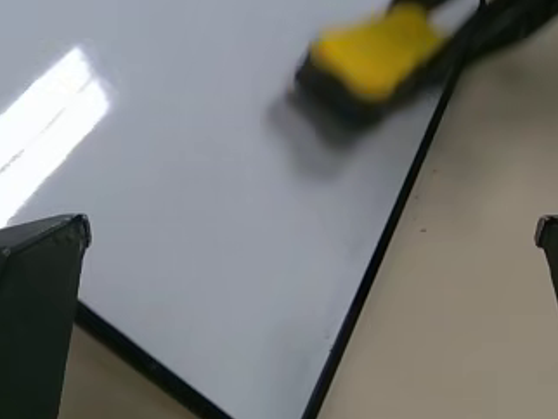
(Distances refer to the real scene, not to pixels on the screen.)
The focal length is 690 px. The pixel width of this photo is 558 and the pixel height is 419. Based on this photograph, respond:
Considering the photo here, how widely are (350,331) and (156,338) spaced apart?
7.4 centimetres

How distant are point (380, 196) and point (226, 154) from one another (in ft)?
0.226

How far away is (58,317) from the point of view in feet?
0.293

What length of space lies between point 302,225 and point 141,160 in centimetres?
6.5

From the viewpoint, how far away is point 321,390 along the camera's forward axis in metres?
0.225

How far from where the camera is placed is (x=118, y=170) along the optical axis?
0.210m

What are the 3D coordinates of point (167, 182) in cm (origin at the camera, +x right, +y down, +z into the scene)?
(-3.6, -0.9, 22.0)

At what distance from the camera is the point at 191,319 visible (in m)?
0.210

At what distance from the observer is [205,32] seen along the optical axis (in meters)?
0.252

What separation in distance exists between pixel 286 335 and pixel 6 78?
120mm

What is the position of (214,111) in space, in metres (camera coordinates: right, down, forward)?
(-0.023, -0.035, 0.240)

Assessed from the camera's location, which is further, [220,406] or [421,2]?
[421,2]

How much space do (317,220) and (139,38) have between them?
9.1 centimetres

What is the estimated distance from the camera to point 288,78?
26.6 cm

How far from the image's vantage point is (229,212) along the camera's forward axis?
0.233m

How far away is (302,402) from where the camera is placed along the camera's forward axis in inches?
8.70

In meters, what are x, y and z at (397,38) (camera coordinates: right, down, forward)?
(0.046, -0.067, 0.266)

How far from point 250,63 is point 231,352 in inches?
4.34

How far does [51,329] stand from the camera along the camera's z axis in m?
0.086

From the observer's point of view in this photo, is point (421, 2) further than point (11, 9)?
Yes
